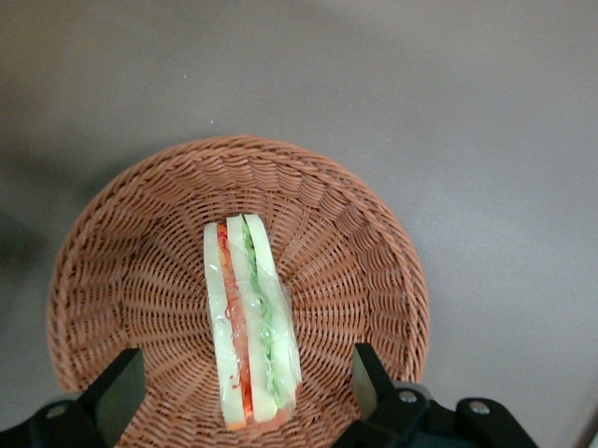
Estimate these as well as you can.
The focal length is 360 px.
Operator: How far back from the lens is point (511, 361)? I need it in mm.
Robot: about 342 mm
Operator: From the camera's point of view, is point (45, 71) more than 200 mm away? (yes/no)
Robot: yes
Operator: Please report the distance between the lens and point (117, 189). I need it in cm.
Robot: about 26.6 cm
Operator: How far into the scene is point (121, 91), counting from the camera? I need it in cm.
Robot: about 31.1 cm
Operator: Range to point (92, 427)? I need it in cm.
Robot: about 9.6 cm
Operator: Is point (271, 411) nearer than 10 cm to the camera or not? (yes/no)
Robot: no
